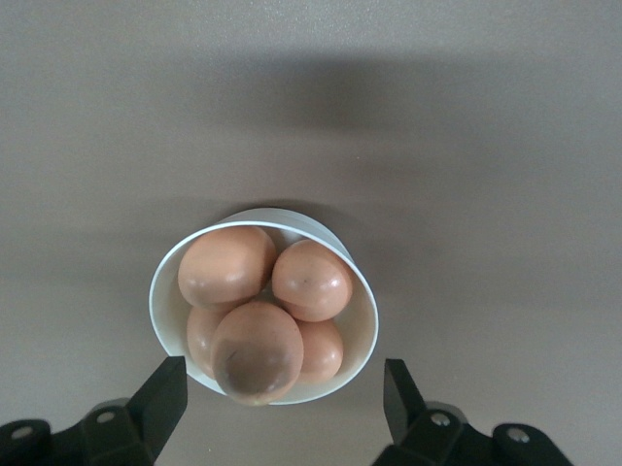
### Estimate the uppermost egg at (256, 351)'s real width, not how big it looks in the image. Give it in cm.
4.2

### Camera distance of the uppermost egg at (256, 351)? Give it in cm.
16.4

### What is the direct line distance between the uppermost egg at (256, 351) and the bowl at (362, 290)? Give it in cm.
6.2

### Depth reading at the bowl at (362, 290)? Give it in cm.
19.3

